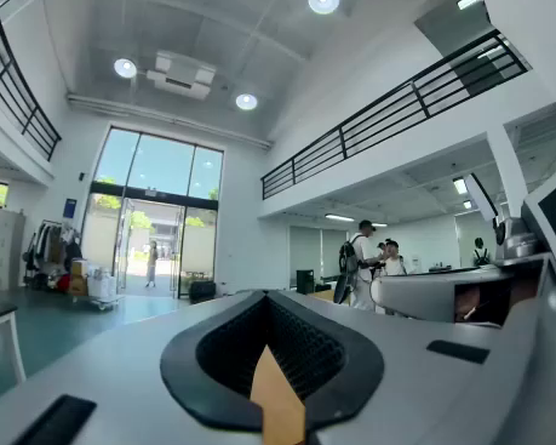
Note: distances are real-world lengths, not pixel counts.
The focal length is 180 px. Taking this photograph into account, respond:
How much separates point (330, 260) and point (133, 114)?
7394 mm

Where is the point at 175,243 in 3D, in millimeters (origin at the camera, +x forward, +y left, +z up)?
(4149, 2540, -549)

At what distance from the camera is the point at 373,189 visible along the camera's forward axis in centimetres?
333.3

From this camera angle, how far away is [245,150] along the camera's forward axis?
16.874 ft

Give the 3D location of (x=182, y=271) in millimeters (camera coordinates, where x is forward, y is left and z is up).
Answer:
(4045, 2284, -1208)

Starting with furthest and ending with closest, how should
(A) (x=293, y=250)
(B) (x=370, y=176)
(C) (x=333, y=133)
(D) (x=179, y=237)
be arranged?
(A) (x=293, y=250) → (D) (x=179, y=237) → (C) (x=333, y=133) → (B) (x=370, y=176)

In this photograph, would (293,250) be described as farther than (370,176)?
Yes

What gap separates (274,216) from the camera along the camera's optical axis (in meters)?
5.40

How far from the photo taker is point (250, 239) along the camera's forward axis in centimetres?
488.7

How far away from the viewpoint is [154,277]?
12.564ft

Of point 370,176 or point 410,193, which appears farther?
point 410,193

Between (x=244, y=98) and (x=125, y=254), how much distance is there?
4.58 m

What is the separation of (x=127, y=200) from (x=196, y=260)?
7.303 feet

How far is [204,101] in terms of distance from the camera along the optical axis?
423.7cm

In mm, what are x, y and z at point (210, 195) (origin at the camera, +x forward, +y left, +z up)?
(4613, 1800, 695)

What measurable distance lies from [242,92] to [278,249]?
451.5 cm

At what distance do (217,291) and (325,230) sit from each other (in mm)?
4143

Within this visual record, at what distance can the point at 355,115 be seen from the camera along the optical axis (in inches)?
105.92

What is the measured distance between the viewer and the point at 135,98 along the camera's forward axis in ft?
10.41

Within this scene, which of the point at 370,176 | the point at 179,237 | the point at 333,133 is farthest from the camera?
the point at 179,237

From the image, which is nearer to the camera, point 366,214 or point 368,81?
point 368,81

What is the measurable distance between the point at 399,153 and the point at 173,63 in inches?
169.86

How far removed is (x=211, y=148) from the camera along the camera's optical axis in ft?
15.47
